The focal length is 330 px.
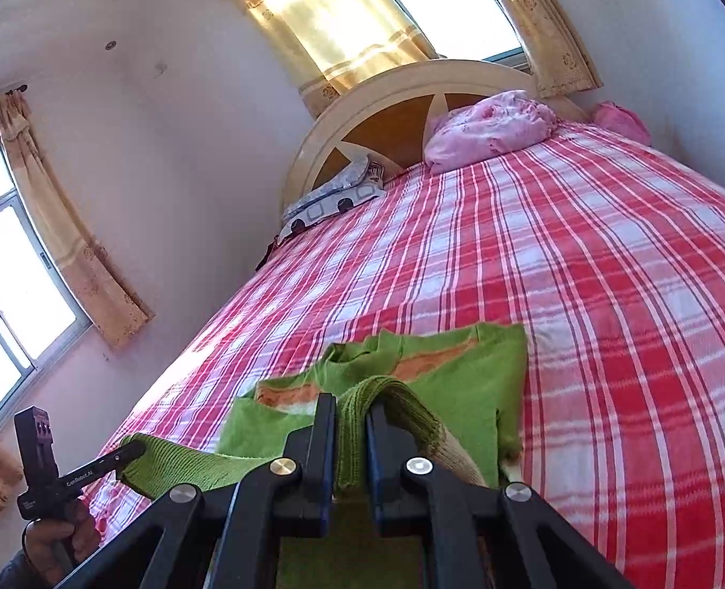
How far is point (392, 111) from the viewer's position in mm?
1513

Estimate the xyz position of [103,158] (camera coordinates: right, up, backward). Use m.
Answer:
(-1.652, 0.932, -1.495)

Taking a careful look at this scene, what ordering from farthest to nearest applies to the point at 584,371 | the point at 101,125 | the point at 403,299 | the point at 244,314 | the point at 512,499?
the point at 101,125 > the point at 244,314 > the point at 403,299 > the point at 584,371 > the point at 512,499

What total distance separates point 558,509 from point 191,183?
257.8cm

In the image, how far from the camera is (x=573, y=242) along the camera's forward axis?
41.3cm

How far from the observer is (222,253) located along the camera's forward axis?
218.0 centimetres

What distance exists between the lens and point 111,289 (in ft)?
4.328

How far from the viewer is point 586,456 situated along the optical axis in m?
0.186

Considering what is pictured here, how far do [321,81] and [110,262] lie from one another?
1.513 metres

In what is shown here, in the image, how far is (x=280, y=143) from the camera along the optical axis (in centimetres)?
183.5

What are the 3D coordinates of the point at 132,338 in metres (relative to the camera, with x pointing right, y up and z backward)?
(-1.277, -0.228, -1.487)

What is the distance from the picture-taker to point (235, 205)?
7.041 feet

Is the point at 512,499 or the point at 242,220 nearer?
the point at 512,499

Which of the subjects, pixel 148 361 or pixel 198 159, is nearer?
pixel 148 361

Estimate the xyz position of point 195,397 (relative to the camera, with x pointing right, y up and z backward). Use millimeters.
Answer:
(-373, -227, -640)

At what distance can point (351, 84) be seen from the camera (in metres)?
1.522

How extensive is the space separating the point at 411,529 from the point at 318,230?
1443 mm

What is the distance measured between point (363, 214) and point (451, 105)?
2.603ft

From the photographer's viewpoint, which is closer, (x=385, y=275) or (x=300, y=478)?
(x=300, y=478)

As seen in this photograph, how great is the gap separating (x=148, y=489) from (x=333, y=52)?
1922 mm

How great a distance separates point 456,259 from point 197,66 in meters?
2.223

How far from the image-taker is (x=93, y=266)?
1256 millimetres

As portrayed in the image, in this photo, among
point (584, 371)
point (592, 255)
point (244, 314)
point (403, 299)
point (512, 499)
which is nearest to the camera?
point (512, 499)
